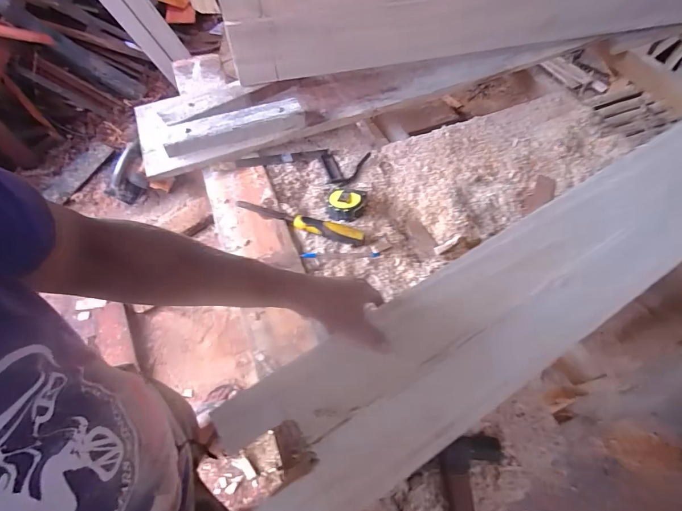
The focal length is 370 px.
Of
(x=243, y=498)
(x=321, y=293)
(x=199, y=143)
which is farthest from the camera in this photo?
(x=243, y=498)

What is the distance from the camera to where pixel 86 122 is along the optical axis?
2.008 m

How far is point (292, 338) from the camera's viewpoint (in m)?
0.550

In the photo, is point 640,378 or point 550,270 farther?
point 640,378

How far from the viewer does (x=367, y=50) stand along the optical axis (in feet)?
2.583

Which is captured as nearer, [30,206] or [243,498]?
[30,206]

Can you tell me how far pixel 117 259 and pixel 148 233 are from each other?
41 millimetres

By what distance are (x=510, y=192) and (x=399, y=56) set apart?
39.5 cm

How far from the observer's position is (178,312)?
4.881 ft

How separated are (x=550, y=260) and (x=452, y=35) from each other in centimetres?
57.3

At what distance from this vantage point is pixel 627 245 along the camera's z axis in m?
0.535

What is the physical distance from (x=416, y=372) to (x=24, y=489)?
35.2 centimetres

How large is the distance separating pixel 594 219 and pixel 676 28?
0.946m

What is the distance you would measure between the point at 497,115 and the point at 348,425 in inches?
31.24

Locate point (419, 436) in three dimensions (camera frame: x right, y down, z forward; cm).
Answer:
(8.8, 20.3, 41.1)

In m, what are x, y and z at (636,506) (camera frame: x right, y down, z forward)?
(0.879, 0.747, 1.095)

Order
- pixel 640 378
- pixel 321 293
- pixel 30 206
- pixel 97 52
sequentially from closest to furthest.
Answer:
pixel 30 206, pixel 321 293, pixel 640 378, pixel 97 52

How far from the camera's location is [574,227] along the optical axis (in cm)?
53.4

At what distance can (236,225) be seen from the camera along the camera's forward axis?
0.668 metres

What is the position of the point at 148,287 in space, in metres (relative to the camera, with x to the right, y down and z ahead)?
(-0.204, 0.034, 0.390)

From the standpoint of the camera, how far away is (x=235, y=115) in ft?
2.504

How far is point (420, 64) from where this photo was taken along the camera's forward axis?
909 mm
